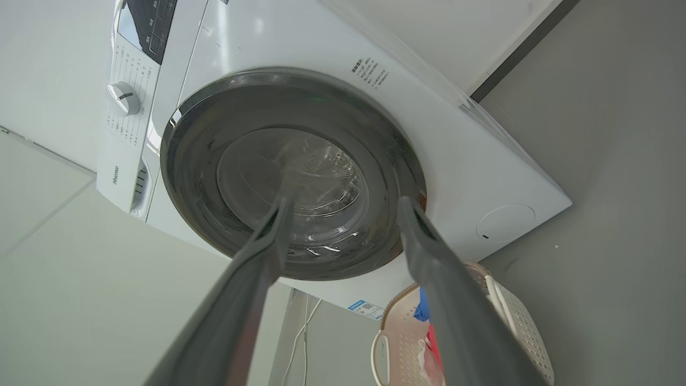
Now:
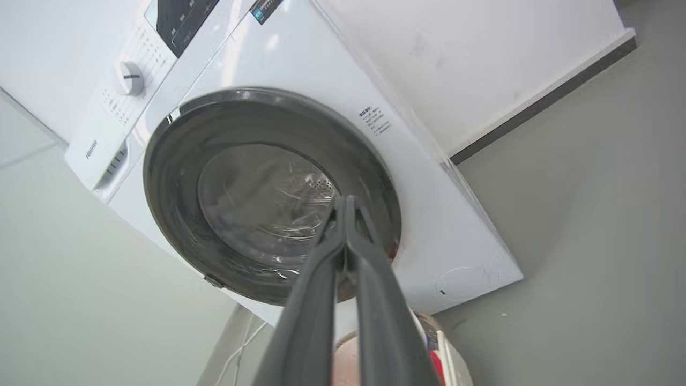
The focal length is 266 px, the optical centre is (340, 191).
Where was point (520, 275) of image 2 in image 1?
[568, 202]
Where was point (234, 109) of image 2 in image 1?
[228, 99]
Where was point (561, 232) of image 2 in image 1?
[608, 147]
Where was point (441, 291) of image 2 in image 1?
[484, 236]
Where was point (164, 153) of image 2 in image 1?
[178, 161]
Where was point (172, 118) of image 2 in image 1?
[175, 120]
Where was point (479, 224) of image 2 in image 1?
[511, 157]
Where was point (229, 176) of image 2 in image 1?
[245, 169]
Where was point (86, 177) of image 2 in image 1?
[120, 201]
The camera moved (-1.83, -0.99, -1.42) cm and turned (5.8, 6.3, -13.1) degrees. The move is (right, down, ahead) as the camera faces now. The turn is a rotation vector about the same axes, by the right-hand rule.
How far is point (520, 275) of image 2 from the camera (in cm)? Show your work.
Match in image 1: (568, 202)
Lens distortion: small
With the camera's turn undone = (568, 202) rotated by (-5.8, -6.3, 13.1) degrees = (515, 272)
Shift in x = 515 - 520 = -5 px, too small to triangulate
Depth ~ 55.4 cm
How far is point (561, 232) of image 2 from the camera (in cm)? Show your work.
Match in image 1: (608, 147)
Lens distortion: too large to triangulate
Depth ~ 59.2 cm
